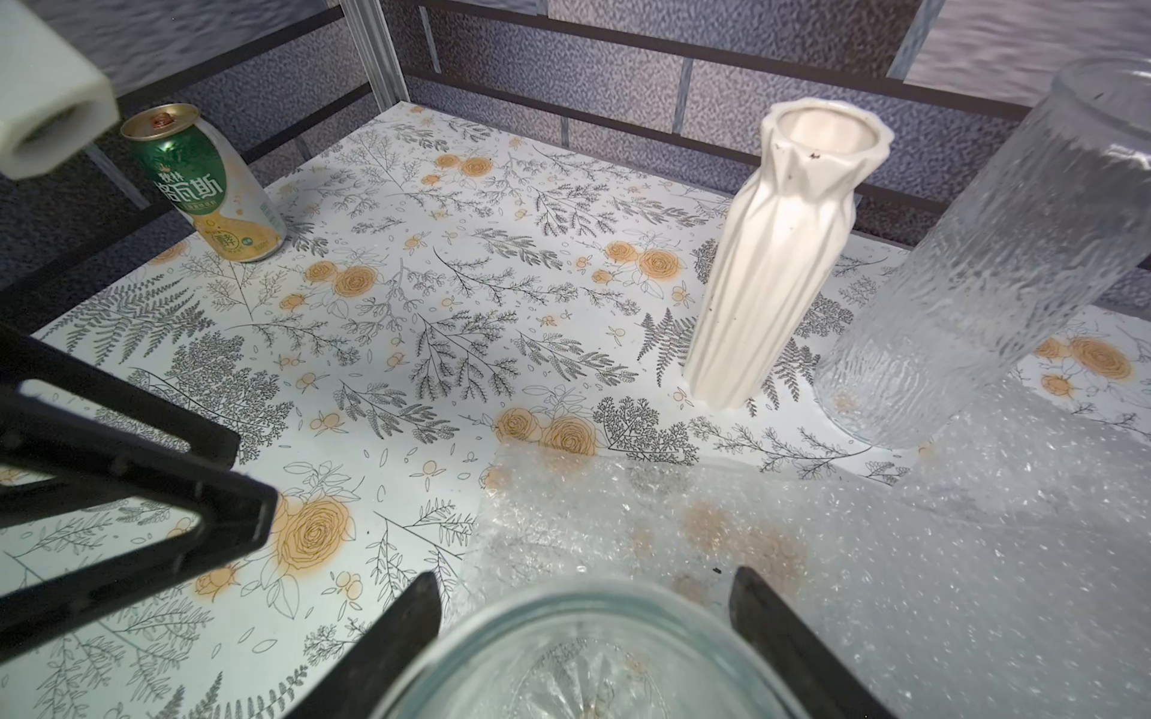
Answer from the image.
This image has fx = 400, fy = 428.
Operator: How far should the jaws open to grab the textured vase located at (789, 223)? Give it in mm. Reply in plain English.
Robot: The textured vase located at (789, 223) is approximately 56 mm in width.
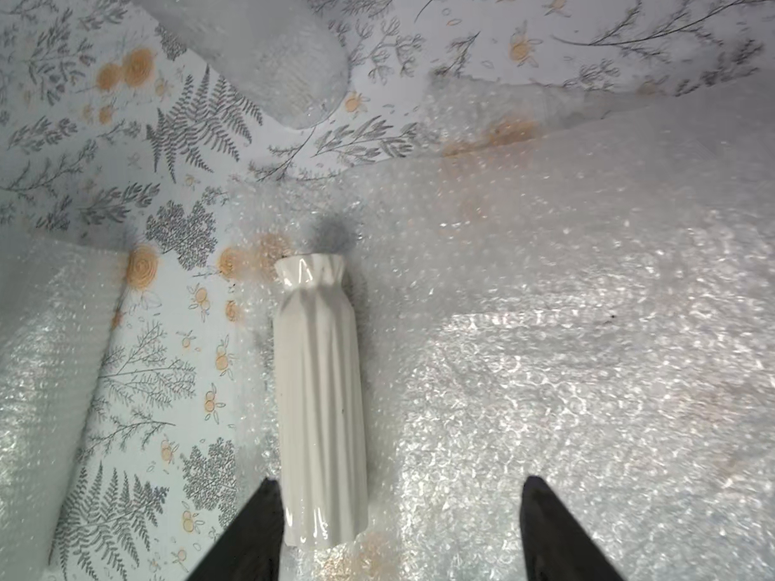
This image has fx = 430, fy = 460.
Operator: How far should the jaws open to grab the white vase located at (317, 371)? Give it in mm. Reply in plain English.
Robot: The white vase located at (317, 371) is approximately 58 mm in width.
